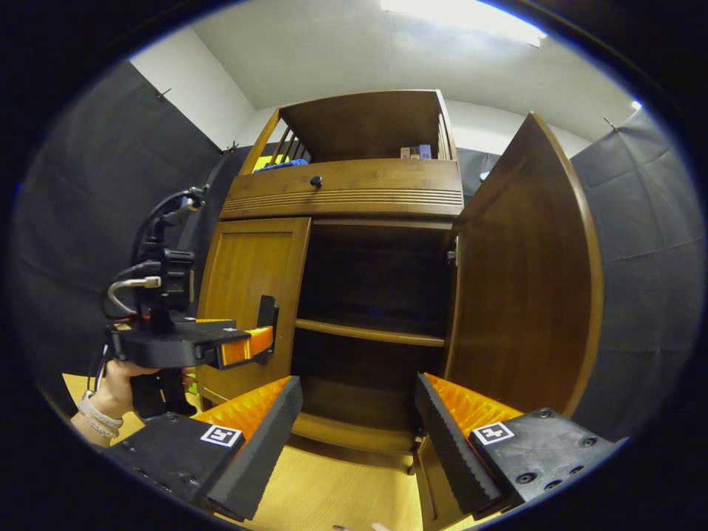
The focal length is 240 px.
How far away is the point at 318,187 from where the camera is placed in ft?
1.539

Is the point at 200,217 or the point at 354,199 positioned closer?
the point at 354,199

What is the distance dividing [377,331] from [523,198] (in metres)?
0.319

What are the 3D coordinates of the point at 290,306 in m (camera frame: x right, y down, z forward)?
(-0.121, 0.087, 0.428)

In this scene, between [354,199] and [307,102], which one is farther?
[307,102]

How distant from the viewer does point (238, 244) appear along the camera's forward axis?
490mm

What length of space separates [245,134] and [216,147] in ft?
2.458

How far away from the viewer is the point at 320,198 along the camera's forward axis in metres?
0.462

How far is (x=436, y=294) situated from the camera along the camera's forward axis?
0.693 metres

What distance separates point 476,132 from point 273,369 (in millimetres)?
1818

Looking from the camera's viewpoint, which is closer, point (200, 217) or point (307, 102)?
point (307, 102)

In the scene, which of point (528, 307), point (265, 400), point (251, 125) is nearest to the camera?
point (265, 400)

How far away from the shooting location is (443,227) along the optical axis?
39.2cm

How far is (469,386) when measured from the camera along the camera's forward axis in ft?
0.702

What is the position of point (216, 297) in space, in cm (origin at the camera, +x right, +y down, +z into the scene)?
(-31.7, 8.2, 47.1)

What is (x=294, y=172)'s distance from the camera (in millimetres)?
505

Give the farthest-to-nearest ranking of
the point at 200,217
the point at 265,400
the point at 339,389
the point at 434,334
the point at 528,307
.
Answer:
the point at 200,217 → the point at 339,389 → the point at 434,334 → the point at 528,307 → the point at 265,400

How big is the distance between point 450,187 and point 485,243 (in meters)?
0.199

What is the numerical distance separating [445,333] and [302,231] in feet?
1.115

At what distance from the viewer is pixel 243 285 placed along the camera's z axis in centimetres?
46.0

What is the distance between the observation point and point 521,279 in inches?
6.37

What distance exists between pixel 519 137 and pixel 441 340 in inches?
12.89

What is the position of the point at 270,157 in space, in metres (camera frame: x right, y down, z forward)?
(-0.443, -0.651, 1.071)
